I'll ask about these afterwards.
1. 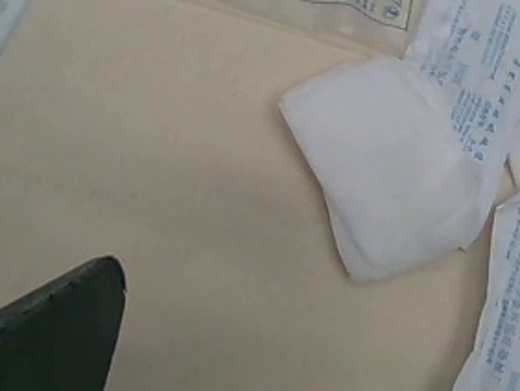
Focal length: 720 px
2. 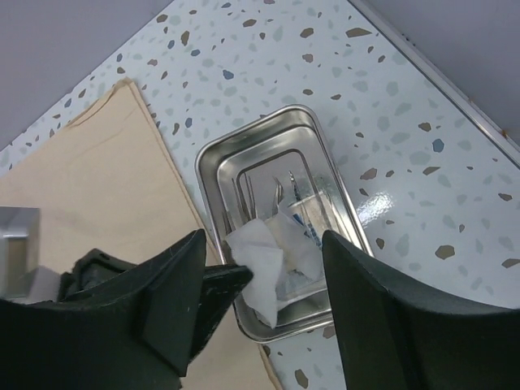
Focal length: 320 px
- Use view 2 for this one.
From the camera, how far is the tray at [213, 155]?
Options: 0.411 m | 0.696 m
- 0.411 m
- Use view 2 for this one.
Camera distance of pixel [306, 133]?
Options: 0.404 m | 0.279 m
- 0.404 m
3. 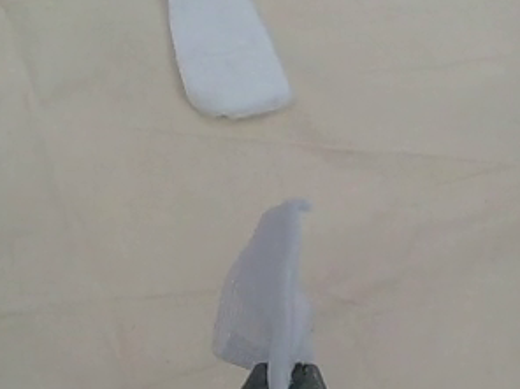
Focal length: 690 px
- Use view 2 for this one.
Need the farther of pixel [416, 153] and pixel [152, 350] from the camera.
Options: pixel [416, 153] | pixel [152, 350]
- pixel [416, 153]
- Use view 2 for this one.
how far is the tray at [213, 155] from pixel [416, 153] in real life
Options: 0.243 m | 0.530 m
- 0.243 m
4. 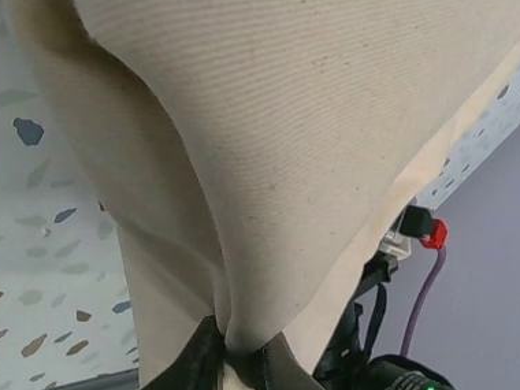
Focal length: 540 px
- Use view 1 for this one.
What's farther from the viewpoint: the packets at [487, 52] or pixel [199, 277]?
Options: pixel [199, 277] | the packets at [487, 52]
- the packets at [487, 52]
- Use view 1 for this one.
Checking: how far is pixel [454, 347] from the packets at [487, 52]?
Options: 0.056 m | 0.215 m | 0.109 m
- 0.109 m
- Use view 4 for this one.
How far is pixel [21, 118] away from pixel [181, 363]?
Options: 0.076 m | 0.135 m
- 0.135 m
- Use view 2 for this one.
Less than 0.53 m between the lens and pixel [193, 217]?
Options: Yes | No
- Yes
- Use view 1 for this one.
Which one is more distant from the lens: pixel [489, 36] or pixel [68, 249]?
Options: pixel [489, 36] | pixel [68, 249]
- pixel [489, 36]
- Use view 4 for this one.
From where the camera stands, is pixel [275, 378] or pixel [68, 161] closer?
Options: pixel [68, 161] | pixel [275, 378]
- pixel [275, 378]
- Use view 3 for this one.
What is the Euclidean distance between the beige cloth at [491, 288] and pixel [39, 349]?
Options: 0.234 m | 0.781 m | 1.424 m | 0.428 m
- 0.234 m
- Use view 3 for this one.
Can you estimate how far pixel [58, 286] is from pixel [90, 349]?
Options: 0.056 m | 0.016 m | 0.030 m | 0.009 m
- 0.030 m
